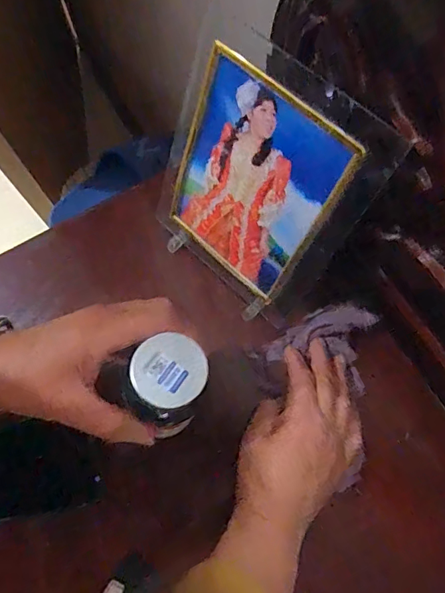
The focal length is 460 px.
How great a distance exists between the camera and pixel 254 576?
0.32m

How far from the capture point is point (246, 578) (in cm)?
31.8

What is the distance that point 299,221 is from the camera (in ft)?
1.23

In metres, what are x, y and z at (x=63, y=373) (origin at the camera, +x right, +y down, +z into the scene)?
(-0.099, 0.047, 0.292)

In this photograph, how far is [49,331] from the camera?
303 mm

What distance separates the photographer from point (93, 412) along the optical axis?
0.30 meters

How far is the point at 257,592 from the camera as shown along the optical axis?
0.31 meters

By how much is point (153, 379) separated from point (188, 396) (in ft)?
0.08

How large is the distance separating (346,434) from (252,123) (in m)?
0.26

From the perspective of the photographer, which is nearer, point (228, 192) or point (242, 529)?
point (242, 529)

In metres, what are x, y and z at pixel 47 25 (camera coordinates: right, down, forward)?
(-0.191, -0.296, 0.487)

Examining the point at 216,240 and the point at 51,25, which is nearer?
the point at 216,240

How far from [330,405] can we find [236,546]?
4.97 inches

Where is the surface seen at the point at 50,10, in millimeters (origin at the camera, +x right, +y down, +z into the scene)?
(-178, -296, 461)

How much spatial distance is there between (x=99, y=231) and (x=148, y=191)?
2.69 inches

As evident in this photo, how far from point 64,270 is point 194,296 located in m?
0.15

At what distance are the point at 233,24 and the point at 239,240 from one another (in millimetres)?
239

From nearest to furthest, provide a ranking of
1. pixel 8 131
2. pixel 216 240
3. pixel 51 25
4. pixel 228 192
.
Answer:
pixel 228 192, pixel 216 240, pixel 51 25, pixel 8 131

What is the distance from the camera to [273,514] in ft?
1.10

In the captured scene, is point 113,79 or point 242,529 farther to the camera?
point 113,79

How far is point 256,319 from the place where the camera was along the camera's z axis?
45.5 centimetres

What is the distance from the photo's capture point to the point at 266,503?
1.109 ft

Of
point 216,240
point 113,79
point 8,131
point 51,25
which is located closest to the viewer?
point 216,240
